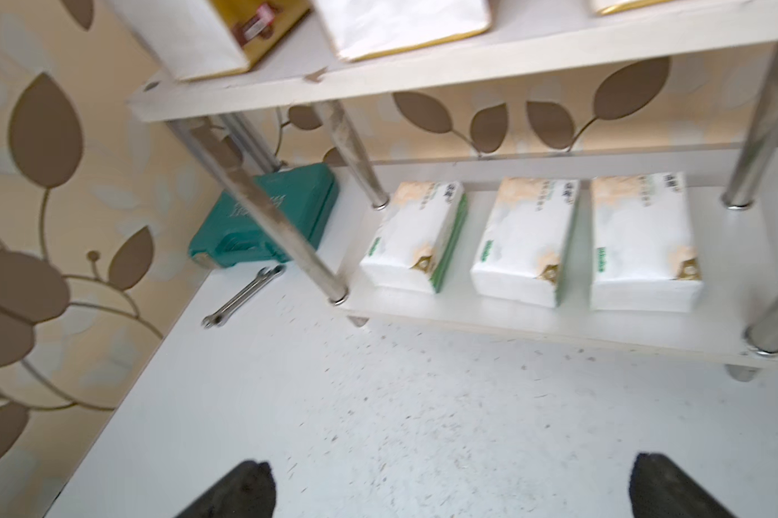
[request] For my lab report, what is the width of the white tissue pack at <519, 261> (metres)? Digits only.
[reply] 0.087
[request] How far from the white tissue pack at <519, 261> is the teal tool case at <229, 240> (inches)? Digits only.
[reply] 21.6
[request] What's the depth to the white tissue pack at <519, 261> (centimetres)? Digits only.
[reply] 38.1
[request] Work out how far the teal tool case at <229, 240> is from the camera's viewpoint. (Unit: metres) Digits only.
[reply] 0.673
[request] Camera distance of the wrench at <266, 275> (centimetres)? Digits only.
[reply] 65.9
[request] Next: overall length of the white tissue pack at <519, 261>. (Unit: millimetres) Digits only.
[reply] 135
